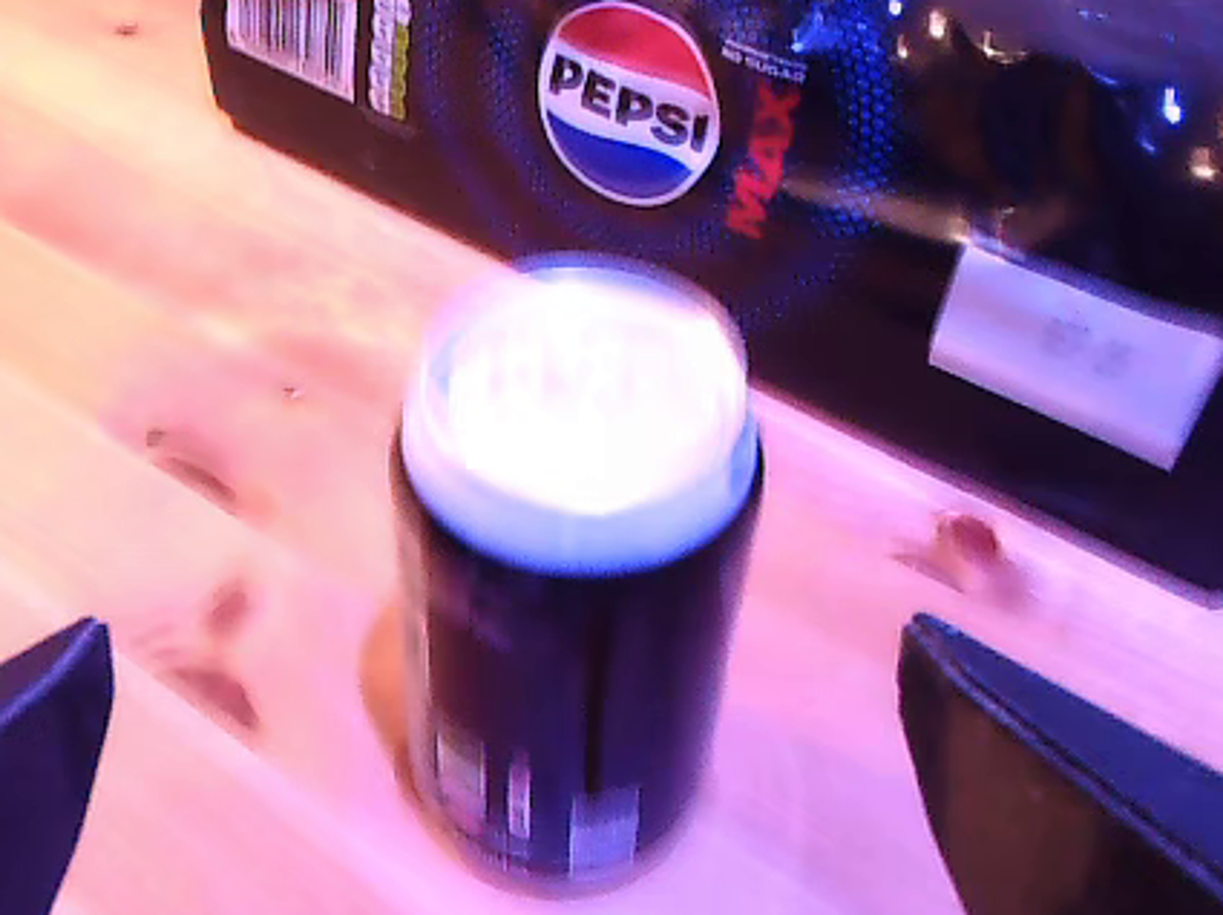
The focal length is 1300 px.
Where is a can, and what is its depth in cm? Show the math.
Pixel: (576, 476)
Opposite edges: (404, 571), (743, 571)
Apparent size = 743 - 404 = 339 px
Actual size ≈ 5.7 cm
Distance = focal length · actual size / apparent size = 1300 · 5.7 / 339 = 21.9 cm
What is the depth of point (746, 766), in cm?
28.9
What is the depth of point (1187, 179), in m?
0.278
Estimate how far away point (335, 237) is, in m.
0.439
